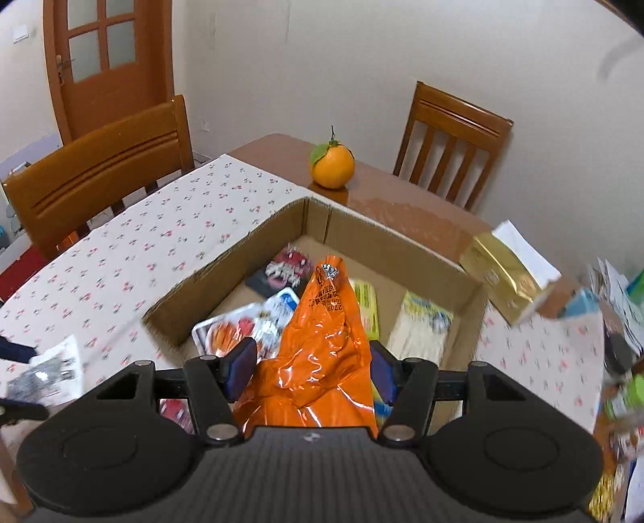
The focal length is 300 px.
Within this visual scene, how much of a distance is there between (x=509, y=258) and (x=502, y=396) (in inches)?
14.41

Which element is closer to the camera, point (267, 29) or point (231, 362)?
point (231, 362)

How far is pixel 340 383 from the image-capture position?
0.128 metres

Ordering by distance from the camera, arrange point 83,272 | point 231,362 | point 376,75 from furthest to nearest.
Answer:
1. point 376,75
2. point 83,272
3. point 231,362

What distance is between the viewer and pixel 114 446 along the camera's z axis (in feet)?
0.141

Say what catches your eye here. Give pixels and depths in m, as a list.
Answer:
- orange snack bag [326, 346]: 0.131 m
- gold packet [503, 278]: 0.343 m
- box [226, 262]: 0.288 m

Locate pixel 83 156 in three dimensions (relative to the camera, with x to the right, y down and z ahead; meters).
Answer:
(-0.398, -0.210, 0.381)

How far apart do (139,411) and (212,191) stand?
47.0 centimetres

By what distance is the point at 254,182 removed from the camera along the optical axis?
503 millimetres

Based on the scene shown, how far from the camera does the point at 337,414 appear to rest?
4.66 inches

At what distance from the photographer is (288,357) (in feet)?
0.433

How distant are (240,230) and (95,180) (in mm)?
310

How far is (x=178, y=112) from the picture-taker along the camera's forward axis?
0.477m

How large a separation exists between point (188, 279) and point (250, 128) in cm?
152.5

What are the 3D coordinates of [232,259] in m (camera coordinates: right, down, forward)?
(-0.079, -0.017, 0.297)

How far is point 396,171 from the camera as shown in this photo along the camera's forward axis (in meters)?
1.108

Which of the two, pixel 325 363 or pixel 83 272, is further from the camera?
pixel 83 272

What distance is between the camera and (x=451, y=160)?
1.000 metres
